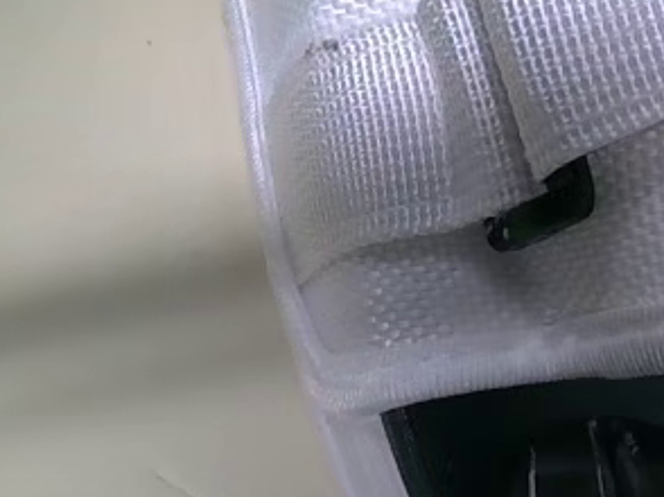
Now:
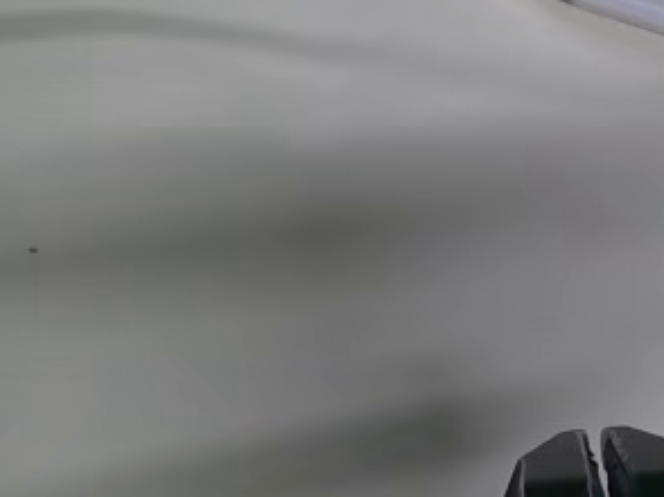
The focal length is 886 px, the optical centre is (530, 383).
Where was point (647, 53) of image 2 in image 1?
out of view
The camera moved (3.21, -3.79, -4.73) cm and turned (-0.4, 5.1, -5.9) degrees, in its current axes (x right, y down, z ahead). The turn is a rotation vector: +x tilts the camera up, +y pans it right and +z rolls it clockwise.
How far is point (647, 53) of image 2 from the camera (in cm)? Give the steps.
Same point in image 1: out of view, so can't triangulate
Estimated depth ~ 22.2 cm
